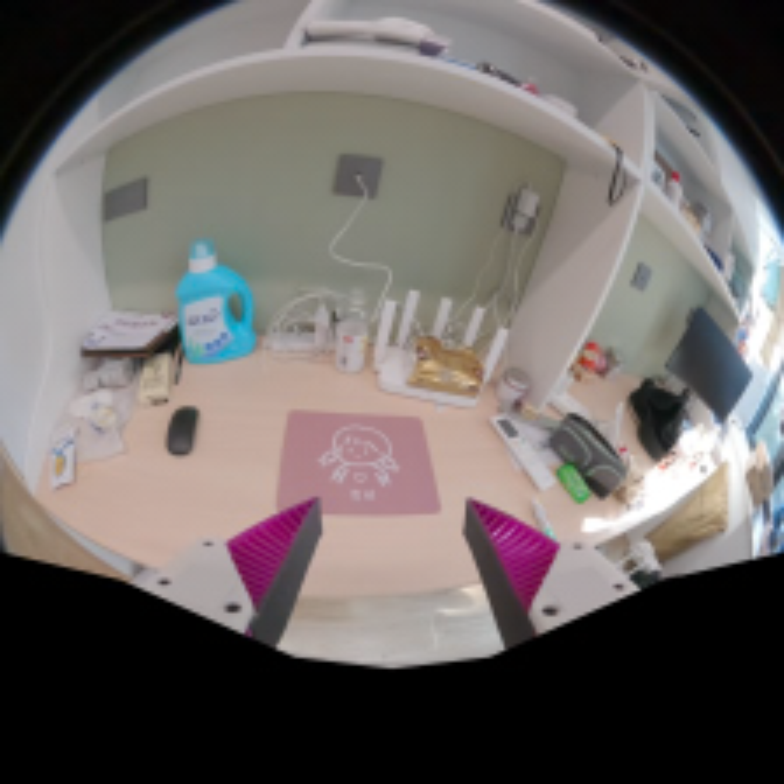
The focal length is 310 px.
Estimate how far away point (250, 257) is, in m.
0.589
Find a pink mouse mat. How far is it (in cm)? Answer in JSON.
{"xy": [358, 460], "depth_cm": 51.3}
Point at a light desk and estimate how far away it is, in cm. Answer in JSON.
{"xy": [211, 509], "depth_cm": 38.3}
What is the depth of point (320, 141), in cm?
43.8
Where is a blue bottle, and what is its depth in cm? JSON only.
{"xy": [218, 309], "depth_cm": 54.2}
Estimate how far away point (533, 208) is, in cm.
53.6
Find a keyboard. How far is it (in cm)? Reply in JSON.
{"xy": [568, 404], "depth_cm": 72.9}
